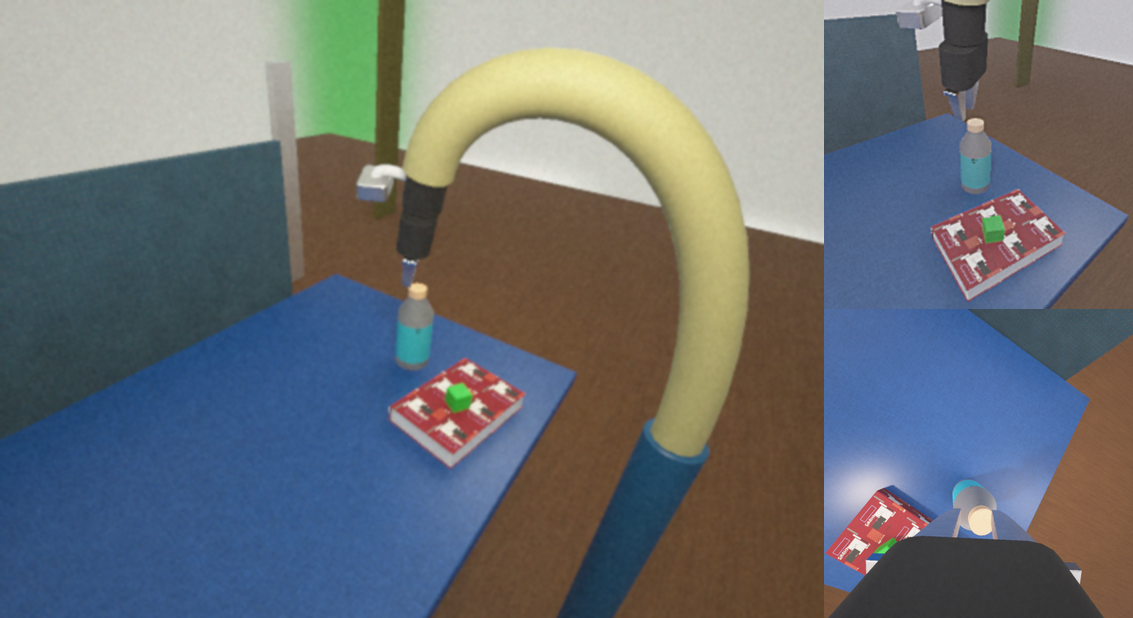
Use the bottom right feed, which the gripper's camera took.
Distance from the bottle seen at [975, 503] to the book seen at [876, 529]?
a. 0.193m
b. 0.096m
a. 0.193m
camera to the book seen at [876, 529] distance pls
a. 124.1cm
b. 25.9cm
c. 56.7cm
b. 25.9cm
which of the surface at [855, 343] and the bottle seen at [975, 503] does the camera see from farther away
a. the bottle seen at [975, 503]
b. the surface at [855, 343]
b. the surface at [855, 343]
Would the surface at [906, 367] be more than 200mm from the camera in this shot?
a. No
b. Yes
b. Yes
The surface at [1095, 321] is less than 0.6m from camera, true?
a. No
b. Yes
b. Yes
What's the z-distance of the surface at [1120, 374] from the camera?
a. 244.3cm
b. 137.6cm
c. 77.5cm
b. 137.6cm
